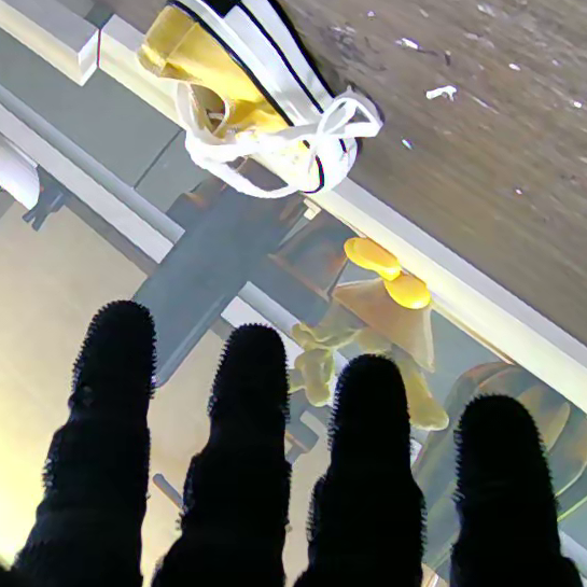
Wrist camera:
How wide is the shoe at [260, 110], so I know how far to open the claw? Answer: 92 millimetres
